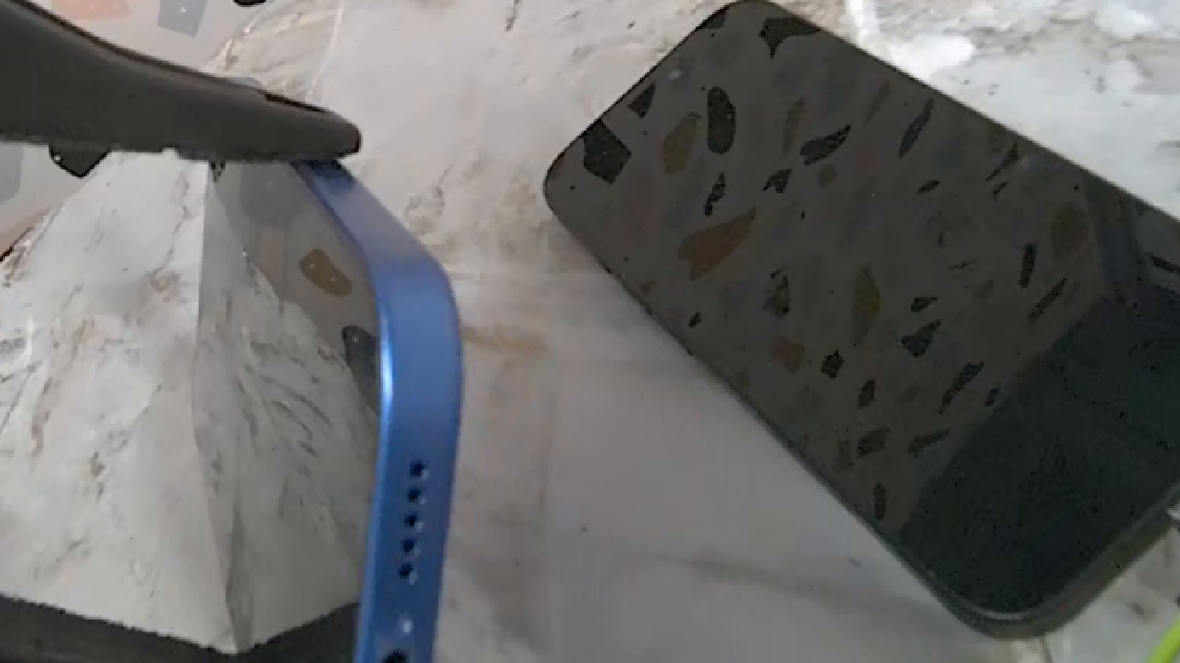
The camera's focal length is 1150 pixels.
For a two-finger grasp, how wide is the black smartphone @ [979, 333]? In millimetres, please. Approx. 70 mm.
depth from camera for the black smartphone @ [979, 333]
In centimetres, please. Approx. 19.8 cm.
